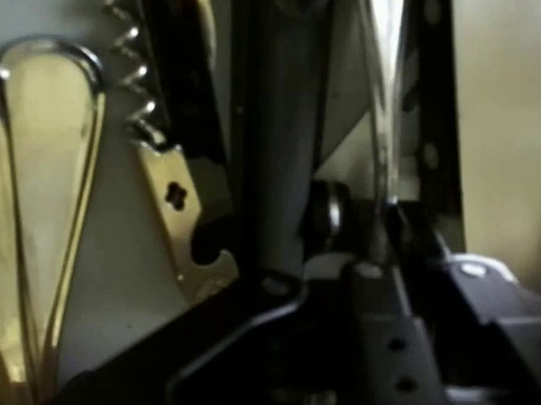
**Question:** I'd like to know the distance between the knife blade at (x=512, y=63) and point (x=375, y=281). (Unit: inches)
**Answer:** roughly 2.9 in

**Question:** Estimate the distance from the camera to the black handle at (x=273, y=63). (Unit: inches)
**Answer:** roughly 6.3 in

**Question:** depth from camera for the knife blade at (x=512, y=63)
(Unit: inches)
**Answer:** roughly 6.4 in

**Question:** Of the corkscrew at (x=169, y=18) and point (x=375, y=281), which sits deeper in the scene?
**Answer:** the corkscrew at (x=169, y=18)

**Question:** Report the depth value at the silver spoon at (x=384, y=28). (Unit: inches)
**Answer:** roughly 5.6 in

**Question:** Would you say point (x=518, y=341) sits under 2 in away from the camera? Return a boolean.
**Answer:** false

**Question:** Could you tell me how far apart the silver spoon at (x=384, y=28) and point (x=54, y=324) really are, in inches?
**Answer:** roughly 4.6 in

